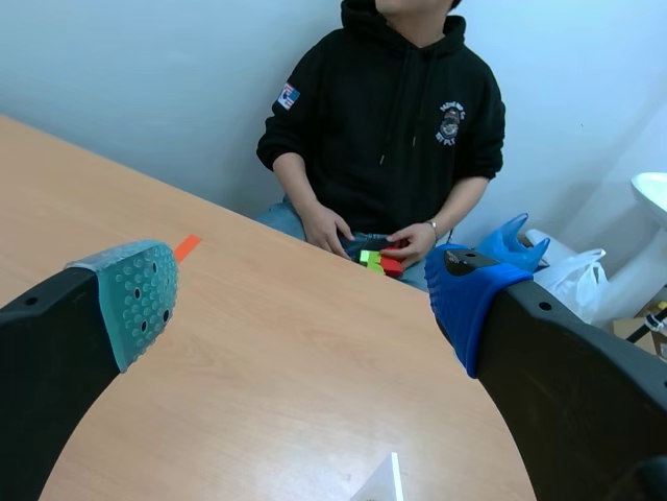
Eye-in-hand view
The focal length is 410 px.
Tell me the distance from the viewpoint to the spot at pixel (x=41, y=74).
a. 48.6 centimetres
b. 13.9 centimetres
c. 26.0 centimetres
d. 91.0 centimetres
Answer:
d
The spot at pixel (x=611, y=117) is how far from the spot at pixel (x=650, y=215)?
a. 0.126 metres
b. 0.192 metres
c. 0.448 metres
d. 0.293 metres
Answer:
c
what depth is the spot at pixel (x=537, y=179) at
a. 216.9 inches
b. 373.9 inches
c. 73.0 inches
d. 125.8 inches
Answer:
c
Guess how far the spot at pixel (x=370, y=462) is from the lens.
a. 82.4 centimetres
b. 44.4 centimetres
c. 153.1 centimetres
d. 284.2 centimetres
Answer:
b
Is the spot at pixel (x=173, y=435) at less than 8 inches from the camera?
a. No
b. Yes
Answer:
a
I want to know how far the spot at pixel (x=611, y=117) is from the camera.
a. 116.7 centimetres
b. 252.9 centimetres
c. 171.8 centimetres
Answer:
c
